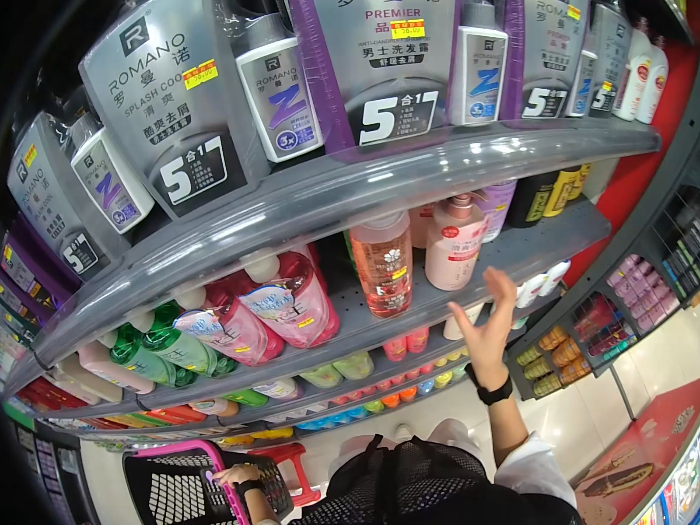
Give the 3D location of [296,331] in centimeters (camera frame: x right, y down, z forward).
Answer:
(-7.3, 9.0, 34.6)

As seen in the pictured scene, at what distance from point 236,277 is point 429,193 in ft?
0.799

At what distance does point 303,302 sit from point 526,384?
1382 millimetres

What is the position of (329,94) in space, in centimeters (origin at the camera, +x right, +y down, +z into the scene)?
(-1.6, -10.3, 14.2)

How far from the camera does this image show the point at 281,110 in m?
0.153

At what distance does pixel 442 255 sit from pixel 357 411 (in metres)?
0.948

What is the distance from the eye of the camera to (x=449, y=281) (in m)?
0.393

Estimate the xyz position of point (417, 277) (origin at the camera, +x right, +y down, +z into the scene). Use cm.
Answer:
(11.5, 2.5, 44.4)

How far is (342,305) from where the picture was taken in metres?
0.446

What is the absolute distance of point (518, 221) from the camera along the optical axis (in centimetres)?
45.0

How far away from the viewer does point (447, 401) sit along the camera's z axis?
3.581 feet

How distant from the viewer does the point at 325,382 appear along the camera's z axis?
627 millimetres

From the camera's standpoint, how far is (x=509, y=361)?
3.826 ft

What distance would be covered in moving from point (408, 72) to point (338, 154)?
75mm

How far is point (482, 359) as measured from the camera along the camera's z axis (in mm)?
324

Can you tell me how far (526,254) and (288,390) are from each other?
2.052 ft

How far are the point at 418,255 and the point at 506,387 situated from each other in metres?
0.266

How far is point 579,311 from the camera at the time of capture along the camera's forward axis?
0.624 m
